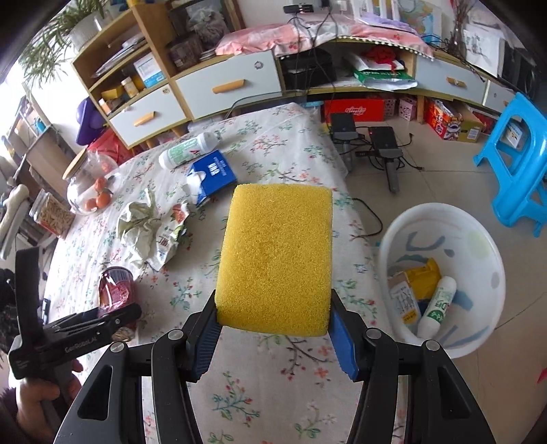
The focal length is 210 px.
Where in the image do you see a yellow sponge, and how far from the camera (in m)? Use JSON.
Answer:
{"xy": [277, 256], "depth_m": 0.105}

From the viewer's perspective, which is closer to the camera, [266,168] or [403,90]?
[266,168]

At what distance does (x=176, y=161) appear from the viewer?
31.6cm

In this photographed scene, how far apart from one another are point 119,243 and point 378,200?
661 mm

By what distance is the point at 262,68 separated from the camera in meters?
0.54

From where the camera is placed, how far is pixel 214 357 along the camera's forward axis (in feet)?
0.57

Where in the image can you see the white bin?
[485,239]

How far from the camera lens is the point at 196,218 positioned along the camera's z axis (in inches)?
10.36

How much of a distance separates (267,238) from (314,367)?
0.12 m

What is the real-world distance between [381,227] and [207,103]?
747mm

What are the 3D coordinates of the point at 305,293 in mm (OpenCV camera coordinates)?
(15, 25, 97)

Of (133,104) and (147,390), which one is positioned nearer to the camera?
(147,390)

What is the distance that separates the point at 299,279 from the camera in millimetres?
100

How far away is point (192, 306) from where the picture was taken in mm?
204

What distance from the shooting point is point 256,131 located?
0.33 metres

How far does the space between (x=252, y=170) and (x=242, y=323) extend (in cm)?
23.2

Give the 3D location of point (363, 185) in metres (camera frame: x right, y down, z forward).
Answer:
(0.285, -0.176, 0.618)

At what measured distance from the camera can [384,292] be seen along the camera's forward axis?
0.18 m

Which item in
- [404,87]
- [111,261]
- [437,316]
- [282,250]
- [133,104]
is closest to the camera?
[282,250]
